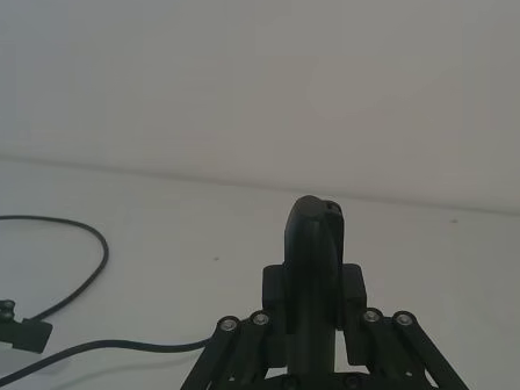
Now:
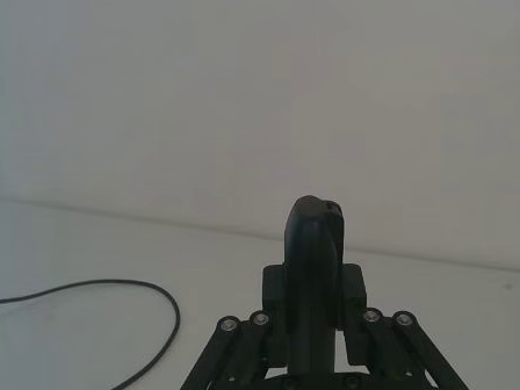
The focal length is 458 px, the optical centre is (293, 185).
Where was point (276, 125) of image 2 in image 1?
[220, 56]
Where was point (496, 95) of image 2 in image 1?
[447, 27]
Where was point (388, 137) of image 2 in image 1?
[337, 70]
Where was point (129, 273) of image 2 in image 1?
[53, 210]
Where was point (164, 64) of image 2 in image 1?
out of view
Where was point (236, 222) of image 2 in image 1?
[175, 165]
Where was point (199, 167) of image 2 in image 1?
[135, 103]
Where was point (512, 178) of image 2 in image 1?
[460, 115]
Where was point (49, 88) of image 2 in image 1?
out of view
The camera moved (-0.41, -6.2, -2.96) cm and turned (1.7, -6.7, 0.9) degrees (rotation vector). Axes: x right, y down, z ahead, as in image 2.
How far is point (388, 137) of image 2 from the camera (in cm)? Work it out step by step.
In image 1: (337, 70)
Lens distortion: small
Corrected for the turn = (337, 70) rotated by (-1.7, 6.7, -0.9) degrees = (390, 81)
Parallax in y = 81 − 137 = -56 px
Pixels from centre = 81 − 185 = -104 px
Depth = (focal length × move down − pixels from centre × move ahead) ÷ parallax = (458 × (-6.2) − (-104) × (-2.96)) ÷ (-56) = (-2839.6 − 307.84) ÷ (-56) = -3147.44 ÷ (-56) = 56.2 cm
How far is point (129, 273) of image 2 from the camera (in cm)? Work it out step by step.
In image 1: (53, 210)
Lens distortion: small
Corrected for the turn = (53, 210) rotated by (-1.7, 6.7, -0.9) degrees = (118, 225)
Parallax in y = 225 − 273 = -48 px
Pixels from centre = 225 − 185 = 40 px
Depth = (focal length × move down − pixels from centre × move ahead) ÷ parallax = (458 × (-6.2) − 40 × (-2.96)) ÷ (-48) = (-2839.6 − (-118.4)) ÷ (-48) = -2721.2 ÷ (-48) = 56.7 cm
